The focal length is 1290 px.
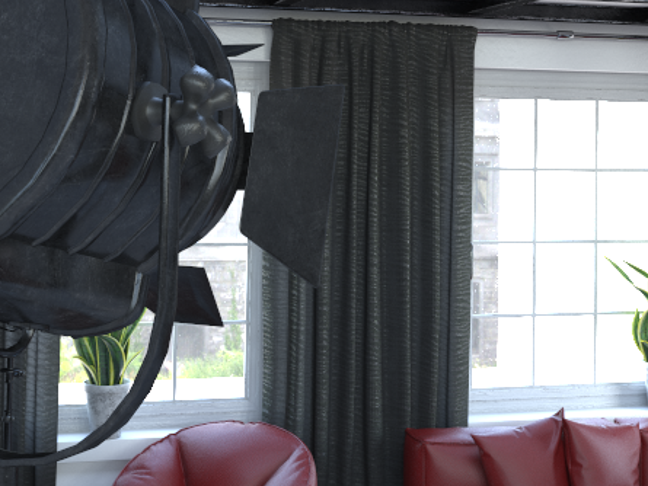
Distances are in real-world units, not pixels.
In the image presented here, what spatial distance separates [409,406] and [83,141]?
191 inches

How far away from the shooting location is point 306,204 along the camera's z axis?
51.2 inches

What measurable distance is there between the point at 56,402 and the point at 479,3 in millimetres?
2469

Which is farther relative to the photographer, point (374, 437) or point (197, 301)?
point (374, 437)

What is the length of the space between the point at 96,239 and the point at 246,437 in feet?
14.0

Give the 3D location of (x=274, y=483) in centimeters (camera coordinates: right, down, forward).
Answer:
(-19, 90, 503)

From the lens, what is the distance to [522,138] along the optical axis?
19.9ft

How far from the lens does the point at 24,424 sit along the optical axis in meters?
5.31

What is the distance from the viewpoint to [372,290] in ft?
18.5

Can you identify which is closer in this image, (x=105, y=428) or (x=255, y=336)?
(x=105, y=428)

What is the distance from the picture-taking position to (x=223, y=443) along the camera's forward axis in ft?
17.3

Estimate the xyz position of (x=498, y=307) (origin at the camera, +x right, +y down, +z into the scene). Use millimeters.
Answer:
(818, 299, 6102)

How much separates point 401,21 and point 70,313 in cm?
476

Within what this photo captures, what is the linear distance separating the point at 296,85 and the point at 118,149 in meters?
4.53

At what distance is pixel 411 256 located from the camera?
18.8 feet

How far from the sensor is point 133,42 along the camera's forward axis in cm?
103

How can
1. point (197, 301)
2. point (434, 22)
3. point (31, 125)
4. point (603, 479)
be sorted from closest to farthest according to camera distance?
1. point (31, 125)
2. point (197, 301)
3. point (603, 479)
4. point (434, 22)

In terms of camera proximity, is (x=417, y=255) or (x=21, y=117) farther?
(x=417, y=255)

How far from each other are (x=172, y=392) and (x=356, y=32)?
1753mm

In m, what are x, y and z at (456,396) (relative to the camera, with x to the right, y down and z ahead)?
(0.58, 0.67, 5.79)

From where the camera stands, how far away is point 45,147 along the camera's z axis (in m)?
0.97

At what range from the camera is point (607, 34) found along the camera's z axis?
5.90 metres

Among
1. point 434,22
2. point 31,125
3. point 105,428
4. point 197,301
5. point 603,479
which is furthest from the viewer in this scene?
point 434,22
